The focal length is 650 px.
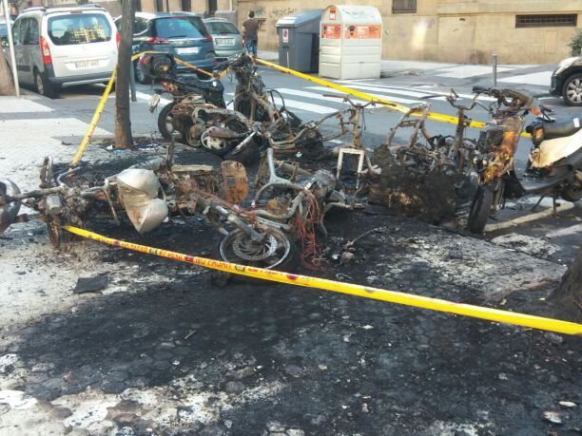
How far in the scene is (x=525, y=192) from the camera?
629 centimetres

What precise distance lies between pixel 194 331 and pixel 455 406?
172 cm

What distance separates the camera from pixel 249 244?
197 inches

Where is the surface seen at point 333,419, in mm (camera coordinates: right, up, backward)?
(217, -1030, -3305)

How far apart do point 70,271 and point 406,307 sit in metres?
2.73

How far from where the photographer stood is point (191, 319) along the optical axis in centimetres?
440

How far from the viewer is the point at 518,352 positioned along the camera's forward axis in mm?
3875

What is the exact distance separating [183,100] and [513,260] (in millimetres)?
5474

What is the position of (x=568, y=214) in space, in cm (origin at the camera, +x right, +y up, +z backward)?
(302, 4, -698)

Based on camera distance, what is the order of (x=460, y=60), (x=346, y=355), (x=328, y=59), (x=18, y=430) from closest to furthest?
(x=18, y=430)
(x=346, y=355)
(x=328, y=59)
(x=460, y=60)

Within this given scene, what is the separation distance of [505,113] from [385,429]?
410cm

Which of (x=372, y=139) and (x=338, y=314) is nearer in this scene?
(x=338, y=314)

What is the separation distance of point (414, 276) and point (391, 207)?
1619mm

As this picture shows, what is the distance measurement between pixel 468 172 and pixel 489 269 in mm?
1609

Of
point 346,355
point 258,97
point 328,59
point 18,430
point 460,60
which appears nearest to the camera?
point 18,430

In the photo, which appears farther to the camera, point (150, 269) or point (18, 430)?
point (150, 269)

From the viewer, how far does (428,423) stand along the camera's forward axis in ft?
10.7

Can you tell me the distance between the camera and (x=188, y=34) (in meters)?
17.2

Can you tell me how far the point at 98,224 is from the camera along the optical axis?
6301 mm

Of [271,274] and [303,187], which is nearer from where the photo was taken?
[271,274]

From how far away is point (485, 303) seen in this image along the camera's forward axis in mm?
4557

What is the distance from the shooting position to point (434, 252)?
5.59 meters

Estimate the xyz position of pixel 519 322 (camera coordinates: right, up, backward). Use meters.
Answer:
(1.18, -0.54, -3.31)
